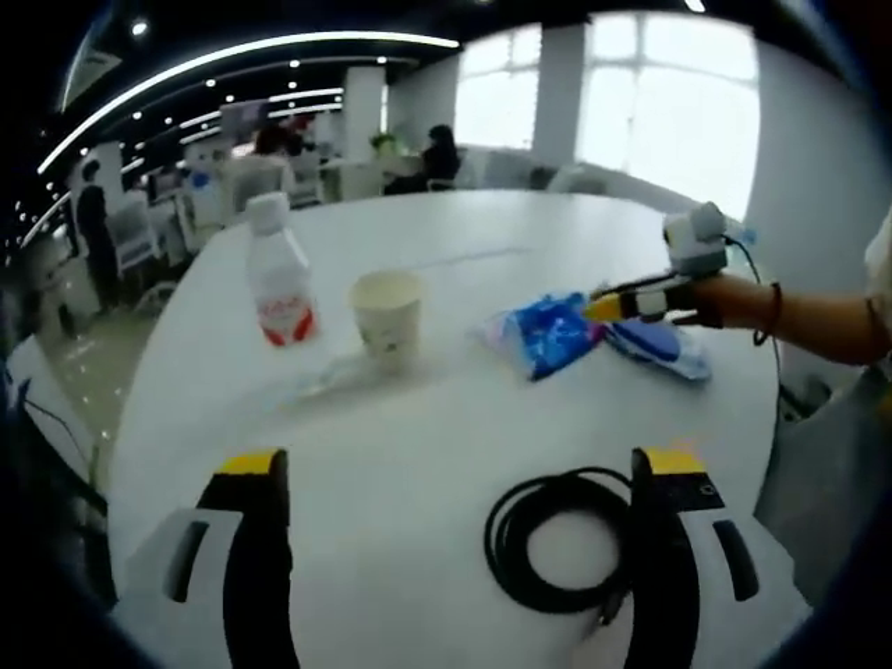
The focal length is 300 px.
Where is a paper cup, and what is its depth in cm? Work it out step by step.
Position in the image: (385, 298)
Endpoints: (386, 271), (386, 371)
Span in the image = 371 - 271 = 100 px
True span ≈ 9.6 cm
Depth = focal length * true span / span in the image = 300 * 9.6 / 100 = 28.8 cm
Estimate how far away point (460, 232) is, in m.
0.64
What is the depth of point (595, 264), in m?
0.56
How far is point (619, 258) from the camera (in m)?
0.61
